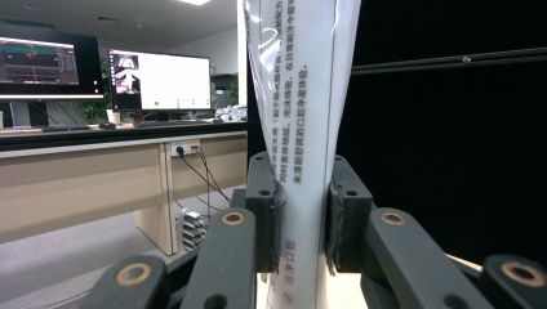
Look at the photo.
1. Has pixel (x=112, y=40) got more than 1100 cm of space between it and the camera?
no
